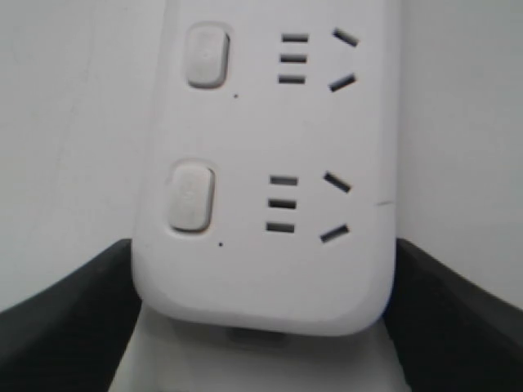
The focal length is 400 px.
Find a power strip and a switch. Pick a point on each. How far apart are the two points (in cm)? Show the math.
Power strip: pixel (265, 224), depth ≈ 10.5 cm
Switch: pixel (207, 41), depth ≈ 12.0 cm
Difference across the image ≈ 5.6 cm
Depth difference = 12.0 − 10.5 = 1.5 cm
Total distance = √(difference across the image² + depth difference²) = √(5.6² + 1.5²) = 5.8 cm
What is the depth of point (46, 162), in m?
0.15
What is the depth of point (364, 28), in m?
0.12
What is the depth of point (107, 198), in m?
0.14
